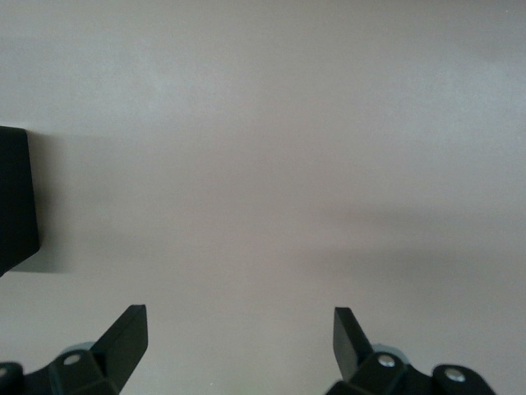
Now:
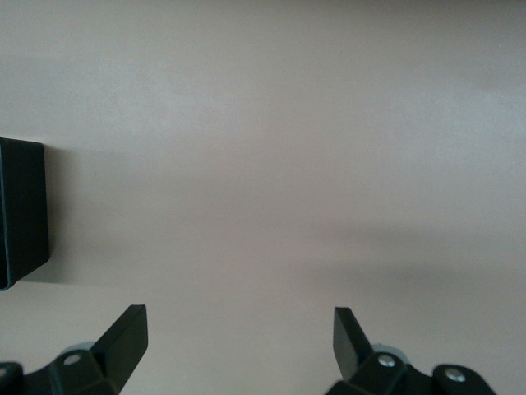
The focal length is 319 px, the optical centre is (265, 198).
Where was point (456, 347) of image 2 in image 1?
[458, 330]
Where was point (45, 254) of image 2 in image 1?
[35, 244]
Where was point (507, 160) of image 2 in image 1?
[512, 135]
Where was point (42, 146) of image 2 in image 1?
[25, 131]
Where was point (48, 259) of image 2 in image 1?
[38, 250]
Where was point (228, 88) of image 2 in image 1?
[217, 65]
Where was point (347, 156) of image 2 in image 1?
[343, 135]
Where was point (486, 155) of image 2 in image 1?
[491, 130]
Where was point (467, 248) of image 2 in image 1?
[469, 229]
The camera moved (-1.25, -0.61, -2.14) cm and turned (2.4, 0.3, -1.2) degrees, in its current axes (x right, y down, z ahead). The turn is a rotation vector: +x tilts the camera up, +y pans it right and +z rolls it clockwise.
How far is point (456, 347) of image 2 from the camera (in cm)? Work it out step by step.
Match in image 1: (458, 330)
Lens distortion: small
Without the rotation = (458, 330) rotated by (-2.4, -0.3, 1.2) degrees = (456, 350)
Parallax in y = 350 - 347 = 3 px, too small to triangulate
Depth by eye ≈ 58.5 cm
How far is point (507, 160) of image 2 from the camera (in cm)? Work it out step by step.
Match in image 1: (512, 135)
Lens distortion: small
Without the rotation = (512, 135) rotated by (-2.4, -0.3, 1.2) degrees = (509, 154)
Parallax in y = 154 - 160 = -6 px, too small to triangulate
Depth by eye ≈ 53.1 cm
